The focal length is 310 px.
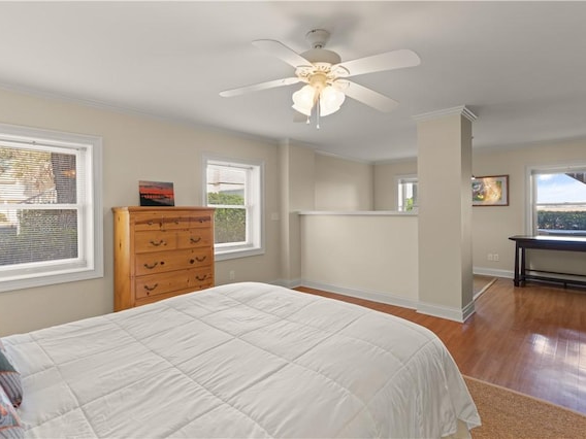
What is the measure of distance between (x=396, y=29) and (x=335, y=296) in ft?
11.7

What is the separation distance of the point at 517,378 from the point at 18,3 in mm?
3994

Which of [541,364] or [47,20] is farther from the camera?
[541,364]

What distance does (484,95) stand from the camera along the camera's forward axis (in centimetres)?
307

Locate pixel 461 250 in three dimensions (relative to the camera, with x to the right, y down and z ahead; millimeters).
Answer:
(1872, 350, 3483)

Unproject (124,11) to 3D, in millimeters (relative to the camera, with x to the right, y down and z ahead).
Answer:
(-942, -1160, 1750)

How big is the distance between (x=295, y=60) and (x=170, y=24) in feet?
2.68

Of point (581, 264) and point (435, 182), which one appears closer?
point (435, 182)

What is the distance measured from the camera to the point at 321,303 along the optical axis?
1894 millimetres

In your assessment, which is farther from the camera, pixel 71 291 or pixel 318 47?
pixel 71 291

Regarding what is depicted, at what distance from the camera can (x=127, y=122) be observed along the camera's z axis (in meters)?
3.43

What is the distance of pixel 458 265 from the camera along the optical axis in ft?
11.5

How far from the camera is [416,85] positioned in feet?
9.16

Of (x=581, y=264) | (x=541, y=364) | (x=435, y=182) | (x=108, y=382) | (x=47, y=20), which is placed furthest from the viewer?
(x=581, y=264)

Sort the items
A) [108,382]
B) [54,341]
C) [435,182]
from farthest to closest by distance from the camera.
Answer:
[435,182]
[54,341]
[108,382]

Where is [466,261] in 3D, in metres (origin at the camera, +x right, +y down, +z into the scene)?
(2.01, 0.48, 3.63)

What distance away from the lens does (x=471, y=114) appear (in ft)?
11.8

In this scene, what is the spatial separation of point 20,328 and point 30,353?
2.04m

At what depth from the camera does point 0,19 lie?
1.79 m

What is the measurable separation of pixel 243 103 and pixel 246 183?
1695mm

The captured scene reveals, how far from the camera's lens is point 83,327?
62.5 inches

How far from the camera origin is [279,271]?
5109mm

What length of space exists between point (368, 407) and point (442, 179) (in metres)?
3.13
